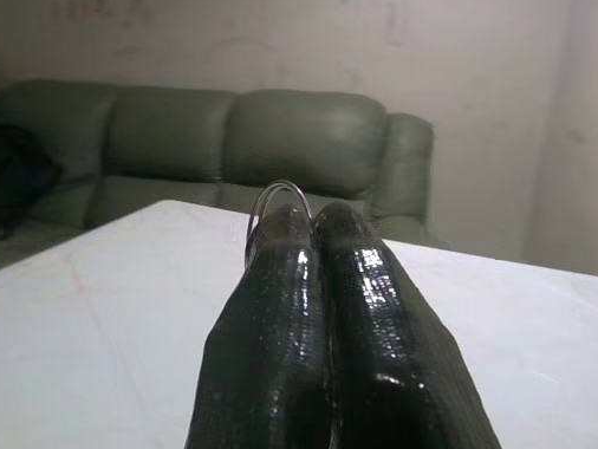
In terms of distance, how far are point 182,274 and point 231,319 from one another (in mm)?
525

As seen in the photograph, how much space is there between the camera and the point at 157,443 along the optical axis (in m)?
0.313

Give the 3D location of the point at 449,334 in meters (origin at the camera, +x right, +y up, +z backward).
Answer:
(0.021, -0.015, -0.070)

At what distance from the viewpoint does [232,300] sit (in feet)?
0.235

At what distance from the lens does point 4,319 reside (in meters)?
0.434

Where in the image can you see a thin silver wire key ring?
(277, 199)

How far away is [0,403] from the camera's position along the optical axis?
331 mm

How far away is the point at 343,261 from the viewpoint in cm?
7.5

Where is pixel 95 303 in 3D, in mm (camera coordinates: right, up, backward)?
(-209, -80, -483)

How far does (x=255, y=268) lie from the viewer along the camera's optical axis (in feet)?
0.242

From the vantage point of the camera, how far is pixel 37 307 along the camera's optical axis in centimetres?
46.2

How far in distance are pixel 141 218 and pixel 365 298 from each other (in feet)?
2.606

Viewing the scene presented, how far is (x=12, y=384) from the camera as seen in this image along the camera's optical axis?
351mm
